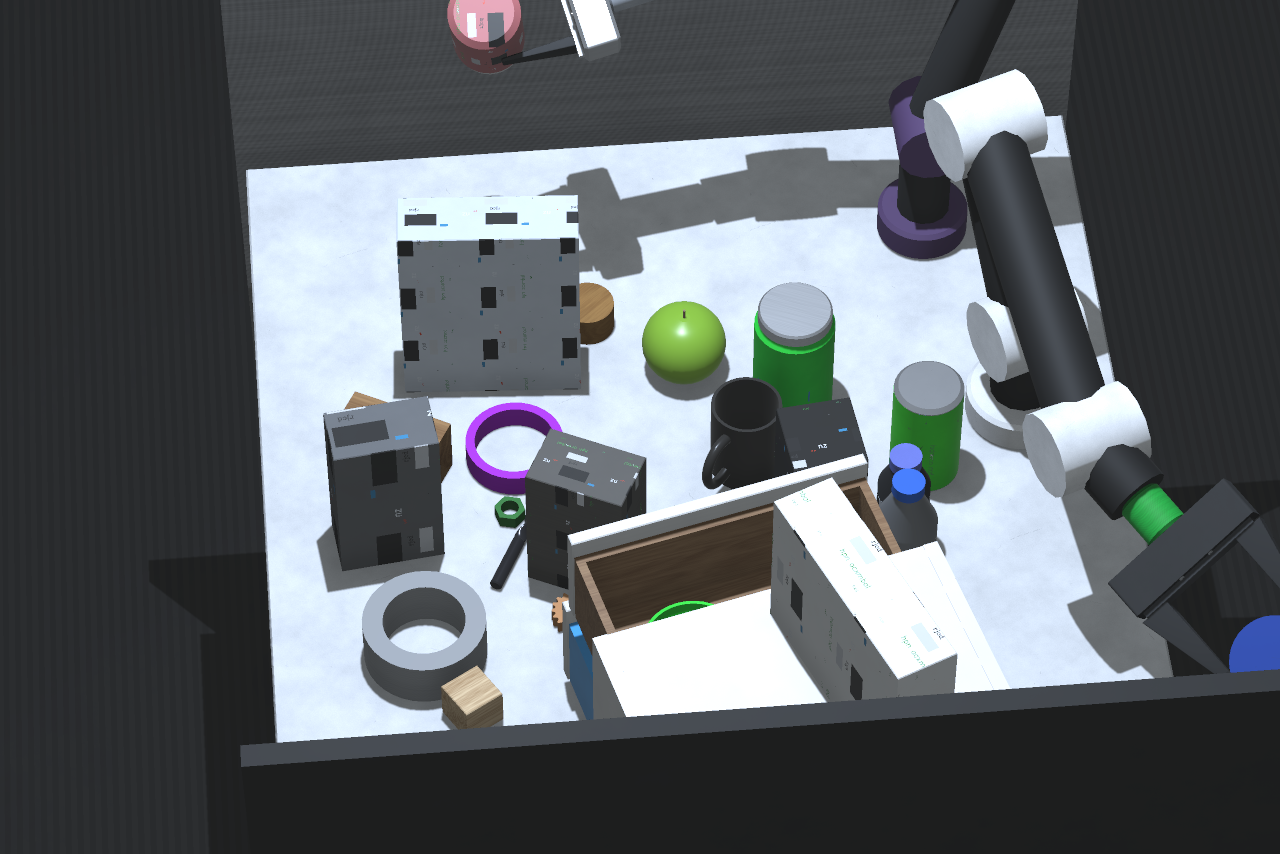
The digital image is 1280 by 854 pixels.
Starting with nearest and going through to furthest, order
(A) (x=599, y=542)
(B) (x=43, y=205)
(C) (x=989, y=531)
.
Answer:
(A) (x=599, y=542), (C) (x=989, y=531), (B) (x=43, y=205)

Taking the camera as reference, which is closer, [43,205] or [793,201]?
[793,201]

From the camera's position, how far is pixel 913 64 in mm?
4854

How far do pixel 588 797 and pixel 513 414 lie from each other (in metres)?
0.943

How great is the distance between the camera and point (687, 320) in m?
4.622

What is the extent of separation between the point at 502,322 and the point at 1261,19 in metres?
1.942

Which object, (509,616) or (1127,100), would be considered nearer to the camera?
(509,616)

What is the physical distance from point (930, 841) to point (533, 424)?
3.060 feet

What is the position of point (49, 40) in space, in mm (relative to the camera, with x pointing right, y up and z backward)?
(-757, 495, -6214)

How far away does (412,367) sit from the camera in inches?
182.41

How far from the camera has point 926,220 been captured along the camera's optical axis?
475.0 centimetres

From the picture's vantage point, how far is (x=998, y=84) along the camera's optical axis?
4456mm

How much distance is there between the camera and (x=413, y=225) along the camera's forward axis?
4.505 metres

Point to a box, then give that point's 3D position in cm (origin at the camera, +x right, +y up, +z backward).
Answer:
(489,293), at (-14.1, 12.5, -455.2)

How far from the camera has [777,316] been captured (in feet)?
14.923

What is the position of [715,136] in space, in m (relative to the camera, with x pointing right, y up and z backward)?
(0.076, 0.294, -4.910)

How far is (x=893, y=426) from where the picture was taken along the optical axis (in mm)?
4542

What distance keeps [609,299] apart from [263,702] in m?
1.042
